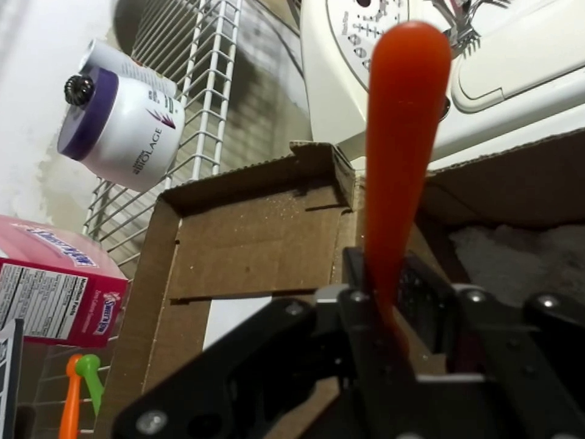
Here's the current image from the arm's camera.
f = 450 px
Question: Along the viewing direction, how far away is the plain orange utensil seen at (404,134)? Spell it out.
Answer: ten centimetres

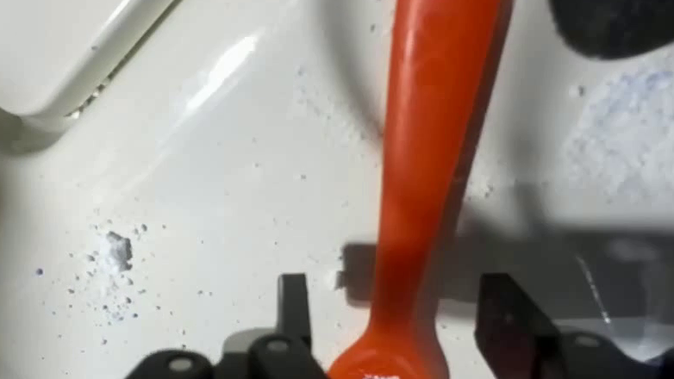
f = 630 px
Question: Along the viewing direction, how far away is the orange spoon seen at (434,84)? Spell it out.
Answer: fifteen centimetres

